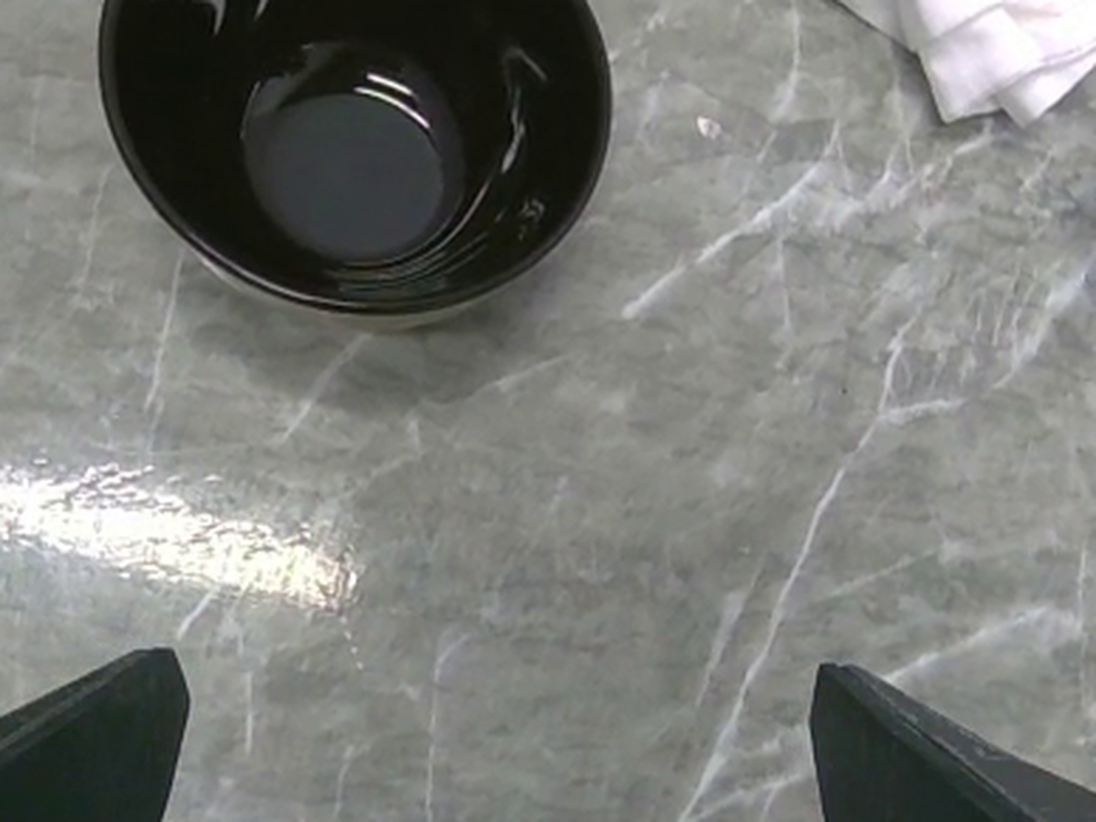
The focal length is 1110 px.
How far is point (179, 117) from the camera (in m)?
0.258
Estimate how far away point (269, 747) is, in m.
0.279
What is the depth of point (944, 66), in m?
0.329
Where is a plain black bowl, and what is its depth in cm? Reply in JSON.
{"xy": [360, 91], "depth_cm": 29.4}
